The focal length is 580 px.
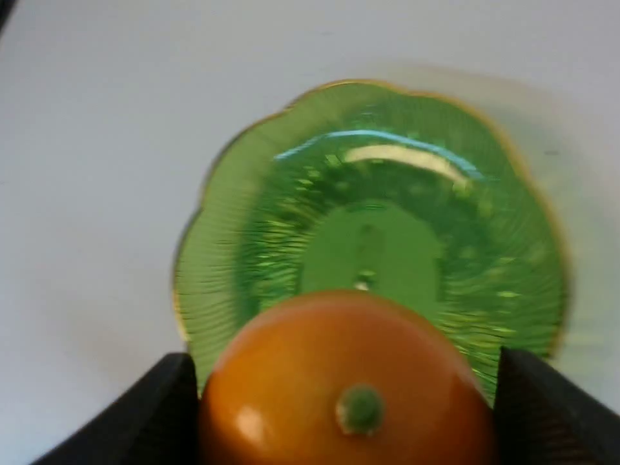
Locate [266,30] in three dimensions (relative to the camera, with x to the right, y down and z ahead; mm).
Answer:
(-36, -170, 498)

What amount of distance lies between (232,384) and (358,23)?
0.40 meters

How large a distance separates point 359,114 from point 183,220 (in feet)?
0.59

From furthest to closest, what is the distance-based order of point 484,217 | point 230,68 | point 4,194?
point 4,194 → point 230,68 → point 484,217

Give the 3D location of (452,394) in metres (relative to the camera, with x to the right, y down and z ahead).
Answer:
(0.024, 0.027, 0.096)

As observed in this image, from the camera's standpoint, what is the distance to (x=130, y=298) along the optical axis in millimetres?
484

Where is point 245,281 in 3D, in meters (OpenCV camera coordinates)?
(-0.046, 0.036, 0.421)

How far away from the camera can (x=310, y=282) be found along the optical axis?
40.3 cm

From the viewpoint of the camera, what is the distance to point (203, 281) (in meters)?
0.41

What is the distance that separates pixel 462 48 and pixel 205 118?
219 mm

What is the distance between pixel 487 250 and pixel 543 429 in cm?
25.6

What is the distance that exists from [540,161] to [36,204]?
1.527 feet

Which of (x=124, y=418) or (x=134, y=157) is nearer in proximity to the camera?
(x=124, y=418)

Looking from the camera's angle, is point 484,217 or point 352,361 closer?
point 352,361

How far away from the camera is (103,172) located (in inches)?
21.48

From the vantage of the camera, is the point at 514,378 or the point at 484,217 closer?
the point at 514,378

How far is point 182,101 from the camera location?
0.52 m

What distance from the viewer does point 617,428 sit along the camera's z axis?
82 millimetres

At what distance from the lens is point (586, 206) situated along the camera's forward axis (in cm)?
33.1

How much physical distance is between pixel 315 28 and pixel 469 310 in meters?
0.26

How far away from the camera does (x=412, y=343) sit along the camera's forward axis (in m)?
0.10

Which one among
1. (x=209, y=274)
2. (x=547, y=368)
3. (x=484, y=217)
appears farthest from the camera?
(x=209, y=274)

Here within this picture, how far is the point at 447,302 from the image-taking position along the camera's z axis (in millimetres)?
351
